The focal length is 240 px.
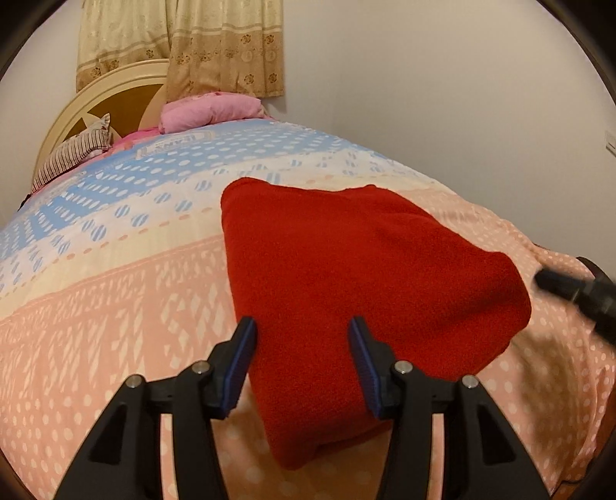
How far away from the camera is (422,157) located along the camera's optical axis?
1.186 m

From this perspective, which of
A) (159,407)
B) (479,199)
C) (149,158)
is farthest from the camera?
(479,199)

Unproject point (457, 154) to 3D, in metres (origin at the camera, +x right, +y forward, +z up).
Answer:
(0.850, 0.962, 0.593)

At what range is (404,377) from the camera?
7.0 centimetres

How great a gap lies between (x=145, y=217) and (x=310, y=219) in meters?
0.255

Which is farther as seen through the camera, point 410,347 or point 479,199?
point 479,199

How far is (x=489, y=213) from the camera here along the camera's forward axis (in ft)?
1.214

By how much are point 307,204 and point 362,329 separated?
0.498 feet

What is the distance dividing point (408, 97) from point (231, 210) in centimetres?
145.9

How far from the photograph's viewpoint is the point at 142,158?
56.1 centimetres

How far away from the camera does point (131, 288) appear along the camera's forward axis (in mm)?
190

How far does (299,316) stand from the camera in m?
0.127

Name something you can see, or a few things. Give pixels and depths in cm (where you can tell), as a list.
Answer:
- cream headboard [115,96]
- red knit garment [365,269]: 15.4 cm
- white wall [462,96]: 76.6 cm
- beige curtain [181,42]
- bedspread [115,308]: 17.1 cm

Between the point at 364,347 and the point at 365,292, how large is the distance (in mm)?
52

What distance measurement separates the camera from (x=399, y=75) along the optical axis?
3.335 feet

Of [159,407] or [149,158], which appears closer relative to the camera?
[159,407]

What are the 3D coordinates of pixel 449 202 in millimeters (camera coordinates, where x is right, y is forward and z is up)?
(275, 363, 114)

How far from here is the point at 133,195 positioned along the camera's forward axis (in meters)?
0.351
